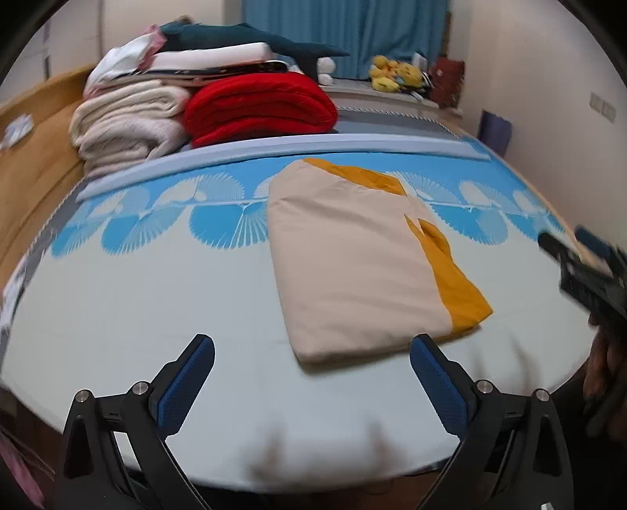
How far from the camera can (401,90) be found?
3.770ft

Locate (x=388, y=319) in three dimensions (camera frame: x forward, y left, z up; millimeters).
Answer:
(284, -95, -65)

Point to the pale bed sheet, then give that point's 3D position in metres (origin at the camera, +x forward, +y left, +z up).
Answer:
(137, 306), at (0.338, 0.302, -0.069)

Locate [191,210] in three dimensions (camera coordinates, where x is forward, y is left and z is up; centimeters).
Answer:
(51.2, 28.3, 13.2)

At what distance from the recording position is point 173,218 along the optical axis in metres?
0.496

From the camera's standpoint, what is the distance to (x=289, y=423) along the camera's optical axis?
23.4 centimetres

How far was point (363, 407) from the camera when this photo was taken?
24.8 cm

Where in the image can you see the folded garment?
[353, 267]

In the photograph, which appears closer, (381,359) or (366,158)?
(381,359)

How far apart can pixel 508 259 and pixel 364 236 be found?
40.0cm

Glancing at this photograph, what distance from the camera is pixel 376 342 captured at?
27.5cm

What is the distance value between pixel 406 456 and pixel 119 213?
0.822 metres

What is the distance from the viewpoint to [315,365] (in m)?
0.289

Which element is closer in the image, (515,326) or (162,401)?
(162,401)

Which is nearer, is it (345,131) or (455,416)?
(455,416)

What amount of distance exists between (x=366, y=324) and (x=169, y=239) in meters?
0.423

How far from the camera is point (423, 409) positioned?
9.51 inches

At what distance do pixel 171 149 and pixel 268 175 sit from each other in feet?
1.480

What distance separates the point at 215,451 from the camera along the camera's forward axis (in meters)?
0.204
